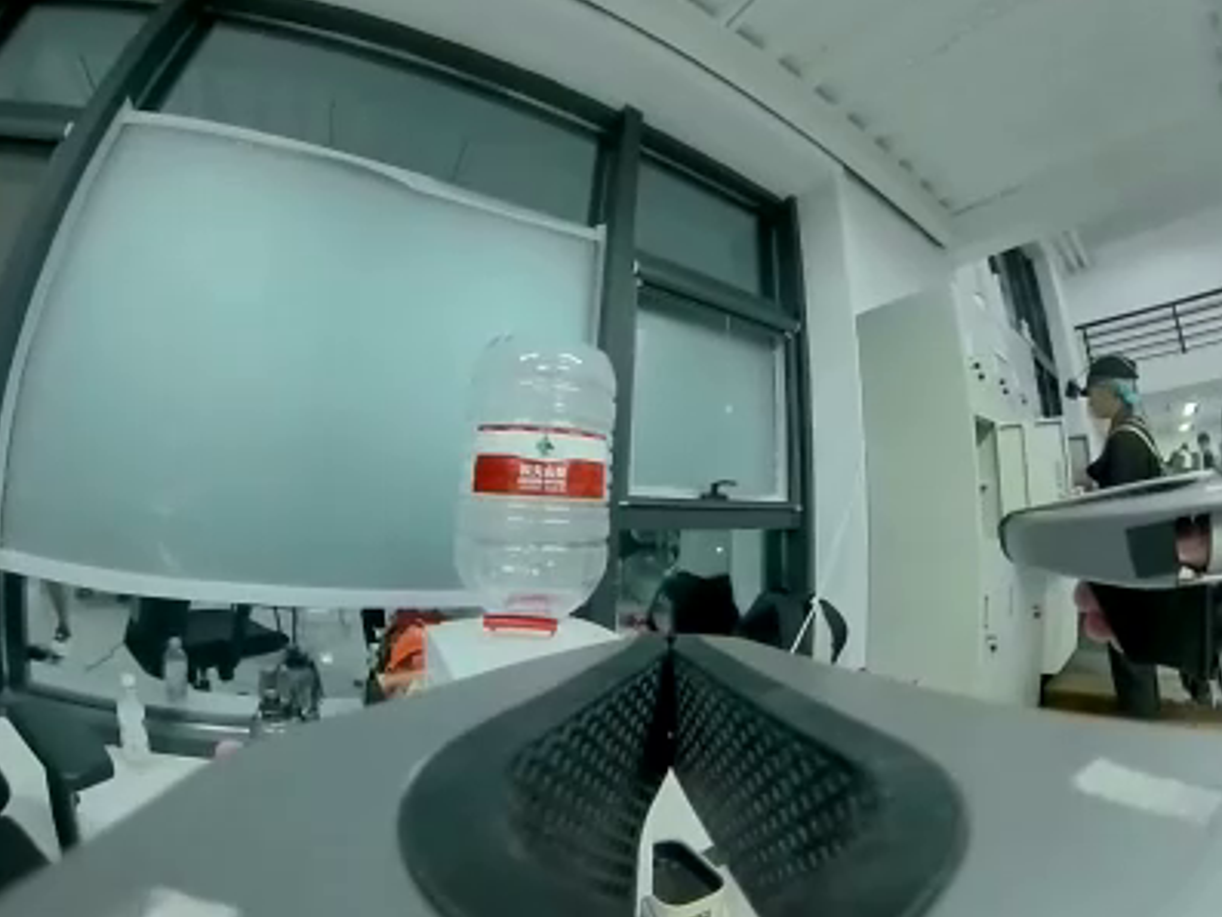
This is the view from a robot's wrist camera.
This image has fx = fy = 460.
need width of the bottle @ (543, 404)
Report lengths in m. About 0.203 metres
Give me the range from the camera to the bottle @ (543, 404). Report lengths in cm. About 64.8 centimetres
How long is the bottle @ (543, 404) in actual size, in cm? About 40.9 centimetres
